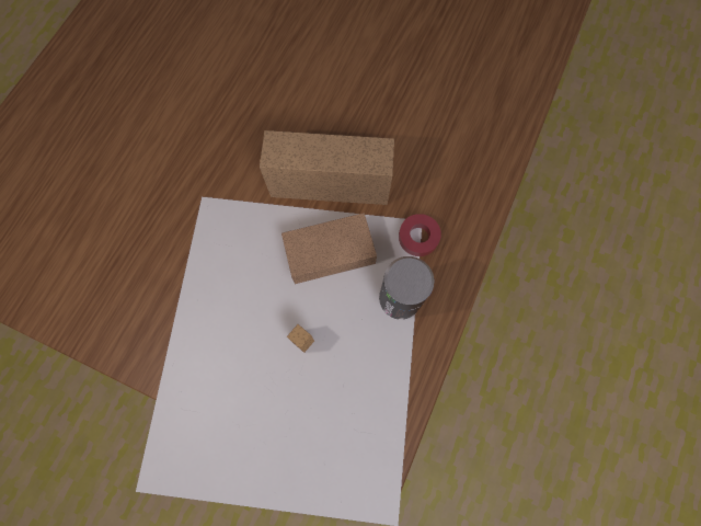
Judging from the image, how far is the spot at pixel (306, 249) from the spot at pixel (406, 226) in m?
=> Approx. 0.165 meters.
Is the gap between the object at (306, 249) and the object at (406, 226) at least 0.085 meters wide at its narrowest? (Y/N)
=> N.
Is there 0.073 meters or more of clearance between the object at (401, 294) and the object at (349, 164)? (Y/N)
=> Y.
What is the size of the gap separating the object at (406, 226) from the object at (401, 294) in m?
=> Approx. 0.041 meters.
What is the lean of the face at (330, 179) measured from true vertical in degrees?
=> Approx. 0°.
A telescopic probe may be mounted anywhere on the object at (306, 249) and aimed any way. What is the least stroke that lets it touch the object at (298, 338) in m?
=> Approx. 0.074 meters.
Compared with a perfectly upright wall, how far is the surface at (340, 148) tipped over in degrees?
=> Approx. 90°.
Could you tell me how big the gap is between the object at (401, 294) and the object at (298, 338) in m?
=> Approx. 0.114 meters.
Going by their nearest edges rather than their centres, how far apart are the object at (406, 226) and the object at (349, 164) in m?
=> Approx. 0.042 meters.
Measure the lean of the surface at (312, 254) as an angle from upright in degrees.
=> Approx. 90°.
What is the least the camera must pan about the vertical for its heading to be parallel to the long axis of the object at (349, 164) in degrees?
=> Approx. 85°.
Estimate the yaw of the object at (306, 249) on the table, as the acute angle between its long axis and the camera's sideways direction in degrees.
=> Approx. 15°.
